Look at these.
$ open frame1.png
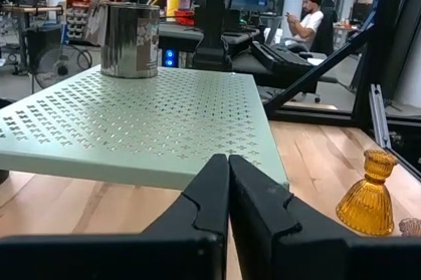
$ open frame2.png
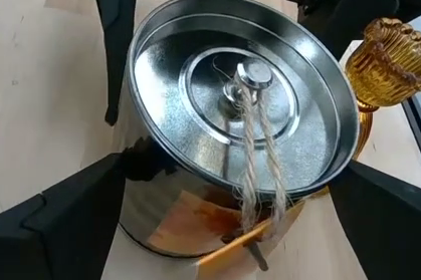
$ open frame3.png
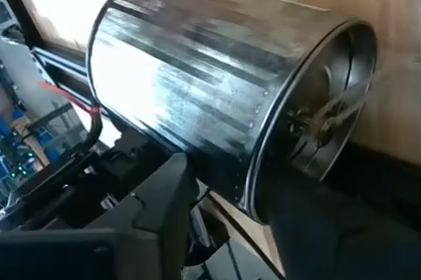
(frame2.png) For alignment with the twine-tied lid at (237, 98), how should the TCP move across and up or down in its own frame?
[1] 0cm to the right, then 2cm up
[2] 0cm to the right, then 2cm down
[1] 0cm to the right, then 2cm up
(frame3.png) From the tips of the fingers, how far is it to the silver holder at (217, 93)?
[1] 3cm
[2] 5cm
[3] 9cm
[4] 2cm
[1] 3cm
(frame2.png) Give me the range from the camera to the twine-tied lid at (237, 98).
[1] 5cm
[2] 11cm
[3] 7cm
[2] 11cm
